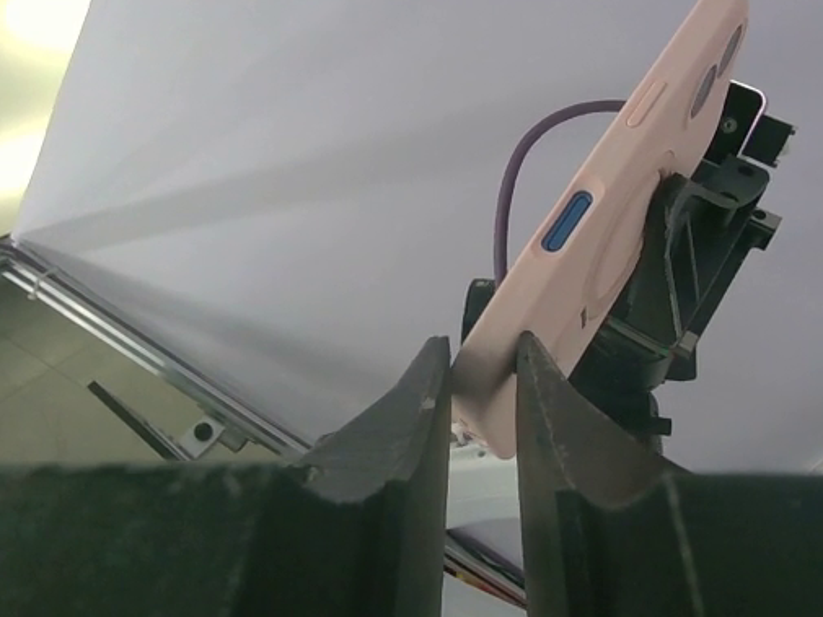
- What is the projected distance from the fingertips to the case at pixel (620, 201) along the approach direction (millimetres)?
- approx. 30 millimeters
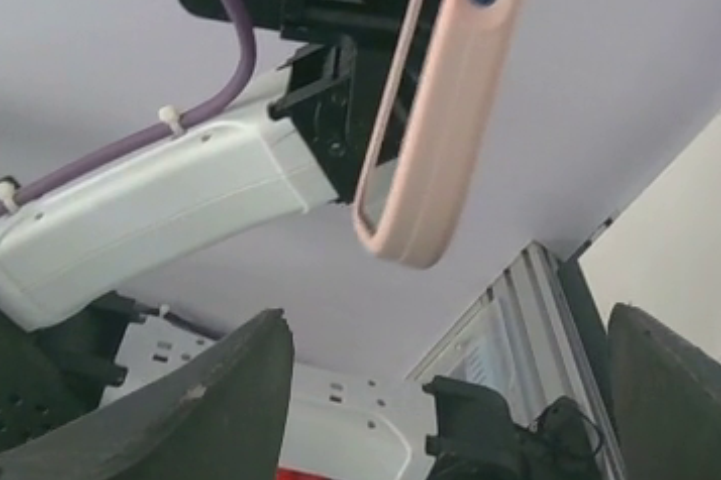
- What is the projected distance from the fingertips to the case at pixel (465, 1) along the approach direction (millimetres)?
- approx. 24 millimeters
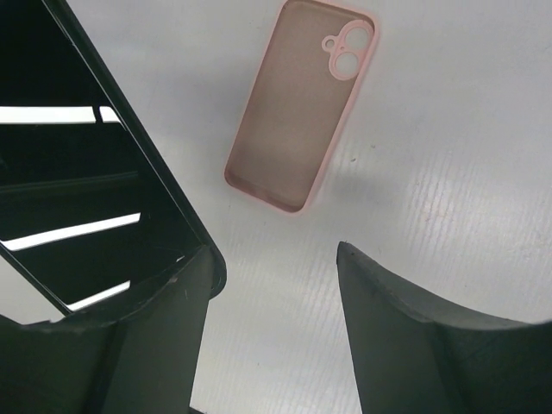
- What is the projected distance from the fingertips to the case along the approach direction (millimetres)?
- approx. 135 millimeters
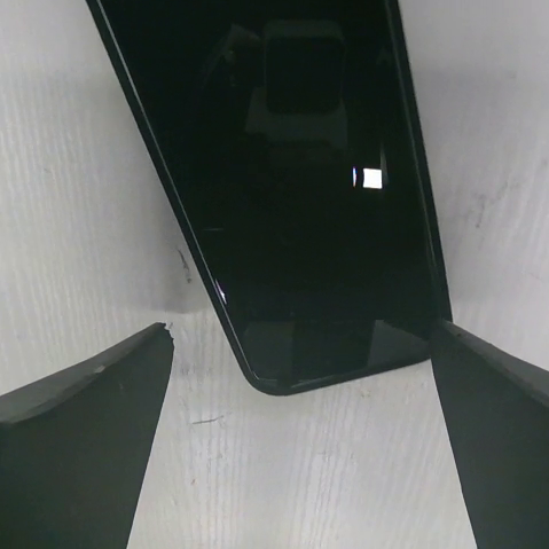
- What is the projected distance from the fingertips to the bare phone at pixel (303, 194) along the approach direction (millimetres)?
- approx. 26 millimeters
